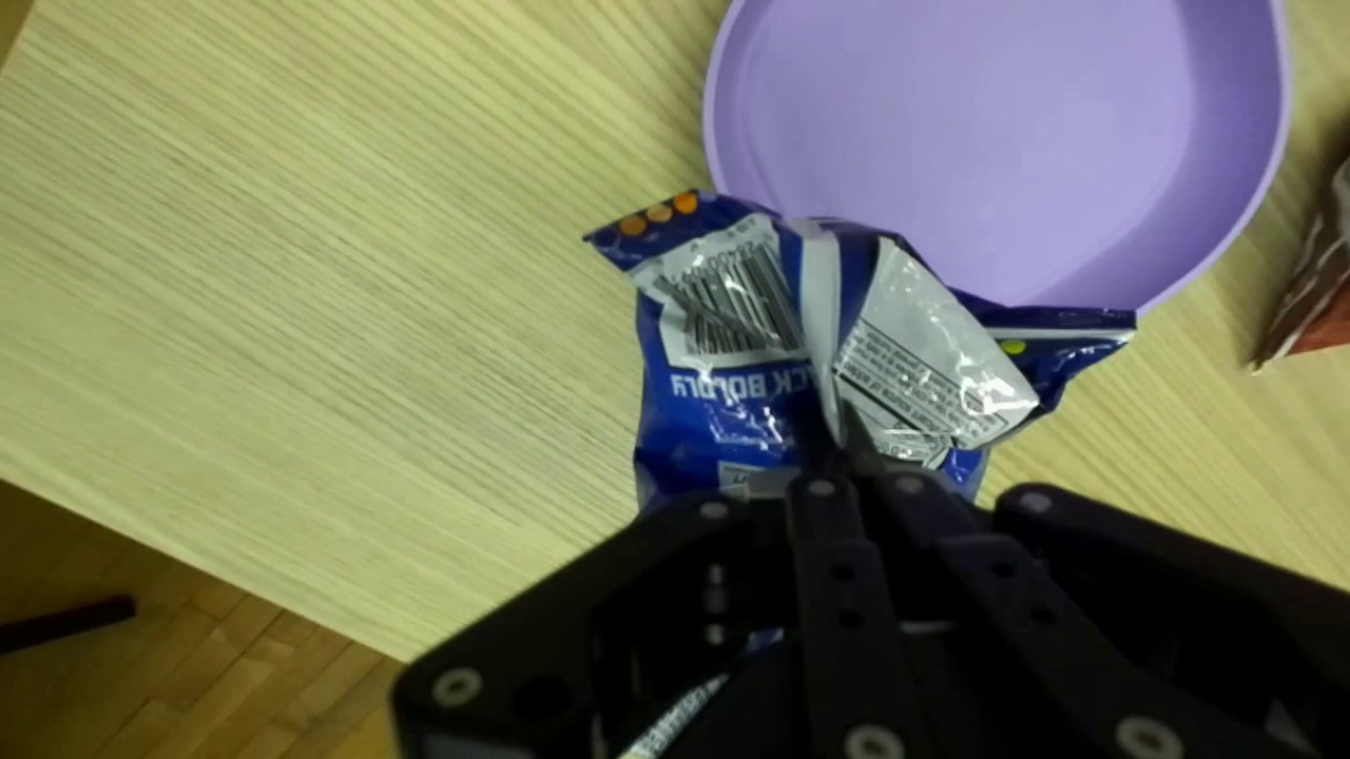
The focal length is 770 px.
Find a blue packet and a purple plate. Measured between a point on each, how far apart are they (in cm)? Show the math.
Blue packet: at (804, 319), depth ≈ 15.1 cm
Purple plate: at (1047, 133), depth ≈ 28.6 cm
Gap across the image ≈ 13.7 cm
Depth gap = 28.6 - 15.1 = 13.5 cm
Total distance = √(gap across the image² + depth gap²) = √(13.7² + 13.5²) = 19.2 cm
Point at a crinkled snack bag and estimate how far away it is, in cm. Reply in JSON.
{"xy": [1310, 328], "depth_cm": 30.7}
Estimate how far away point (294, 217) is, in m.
0.271
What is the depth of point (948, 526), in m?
0.111
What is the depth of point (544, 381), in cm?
30.8
